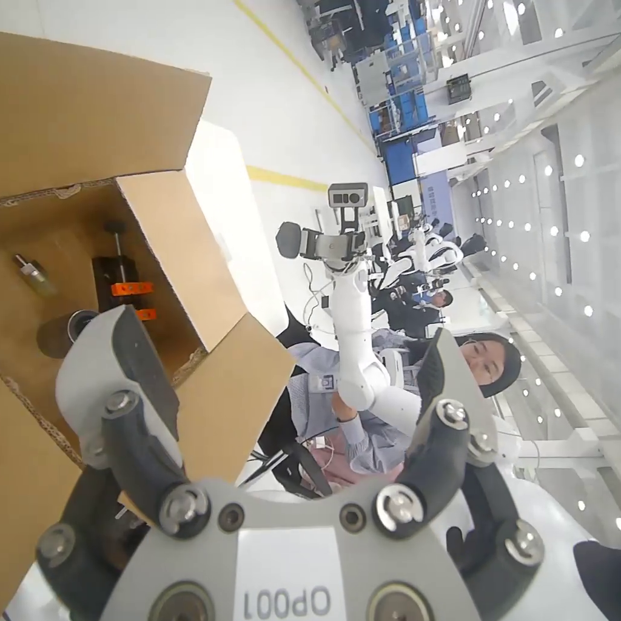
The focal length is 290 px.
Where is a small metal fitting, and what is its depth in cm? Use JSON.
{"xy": [33, 277], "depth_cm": 34.9}
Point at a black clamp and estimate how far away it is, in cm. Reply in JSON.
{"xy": [124, 282], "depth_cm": 43.8}
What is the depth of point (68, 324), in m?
0.331
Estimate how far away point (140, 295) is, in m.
0.451
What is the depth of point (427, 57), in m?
5.526
